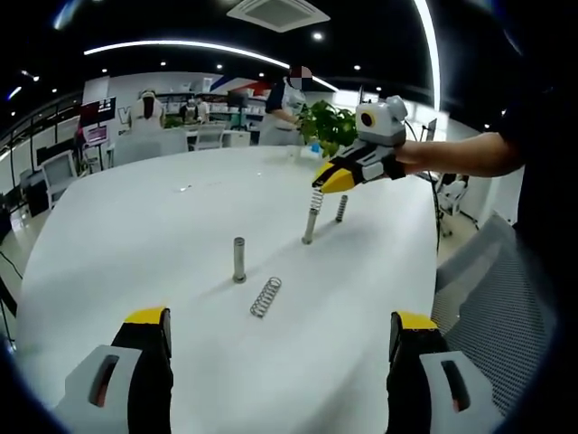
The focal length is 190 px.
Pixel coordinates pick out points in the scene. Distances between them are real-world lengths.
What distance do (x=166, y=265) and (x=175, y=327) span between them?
0.326 feet

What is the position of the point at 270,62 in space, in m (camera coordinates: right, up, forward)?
(-0.406, 4.282, 3.721)

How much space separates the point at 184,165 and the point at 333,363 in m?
0.807

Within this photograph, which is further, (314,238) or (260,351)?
(314,238)

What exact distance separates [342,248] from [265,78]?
574.4 cm

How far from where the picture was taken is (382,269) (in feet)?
0.876

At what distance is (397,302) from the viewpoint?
208 mm

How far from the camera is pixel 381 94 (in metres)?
3.698

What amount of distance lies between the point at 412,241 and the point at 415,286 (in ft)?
0.505

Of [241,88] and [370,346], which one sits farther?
[241,88]

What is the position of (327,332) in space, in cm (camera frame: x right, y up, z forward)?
(4.3, -11.0, 17.1)

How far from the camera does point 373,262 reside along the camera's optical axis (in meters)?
0.281

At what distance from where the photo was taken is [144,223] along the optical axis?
0.290 metres

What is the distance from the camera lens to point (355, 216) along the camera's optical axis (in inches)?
16.90

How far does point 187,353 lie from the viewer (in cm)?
12.6

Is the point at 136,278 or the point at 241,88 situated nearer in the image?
the point at 136,278

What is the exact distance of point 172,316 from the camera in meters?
0.156

